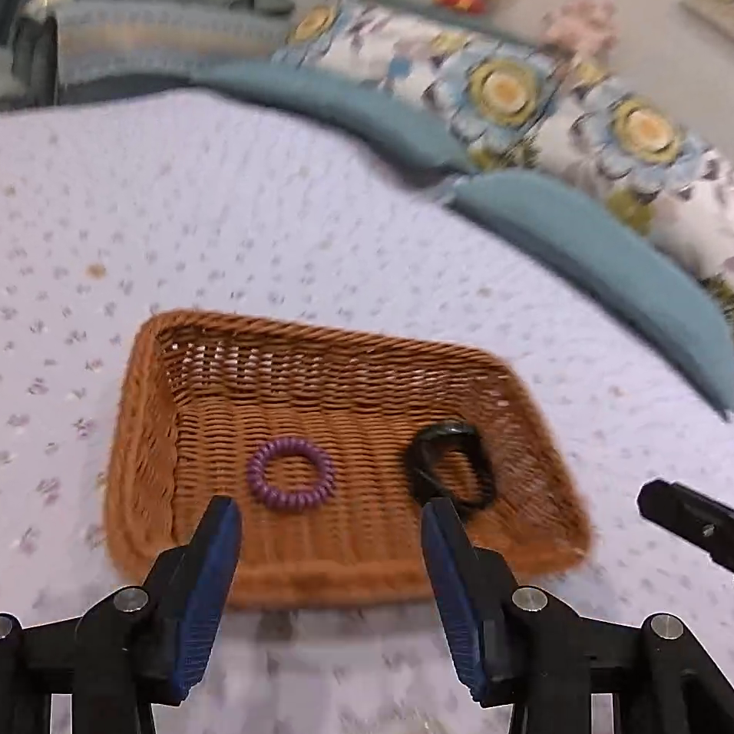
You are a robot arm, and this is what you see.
1. Would pushing the purple coil to the left, as seen from the camera, move it toward the black scrunchie?
no
2. If the photo were cut along a vertical line running between the black scrunchie and the purple coil, which piece would hold the purple coil, the right or left one?
left
